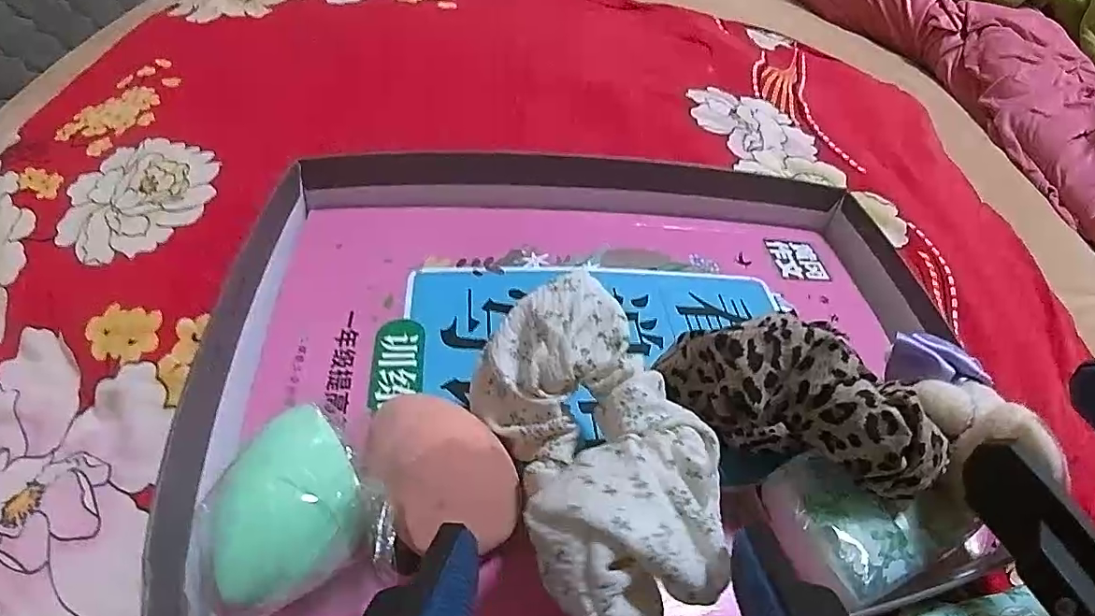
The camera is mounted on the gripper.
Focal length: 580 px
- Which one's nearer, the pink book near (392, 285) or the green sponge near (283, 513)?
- Checking the pink book near (392, 285) against the green sponge near (283, 513), the one with less depth is the green sponge.
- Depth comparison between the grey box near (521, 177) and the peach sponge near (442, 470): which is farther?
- Looking at the grey box near (521, 177) and the peach sponge near (442, 470), the one further back is the grey box.
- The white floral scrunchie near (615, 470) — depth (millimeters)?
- From the lens, the white floral scrunchie near (615, 470) is about 130 millimeters away.
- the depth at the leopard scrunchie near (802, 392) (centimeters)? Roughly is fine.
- Seen from the camera, the leopard scrunchie near (802, 392) lies at a depth of 16 centimeters.
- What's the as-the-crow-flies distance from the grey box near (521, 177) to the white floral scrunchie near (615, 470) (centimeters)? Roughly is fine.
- In the real scene, the grey box near (521, 177) and the white floral scrunchie near (615, 470) are separated by 19 centimeters, point to point.
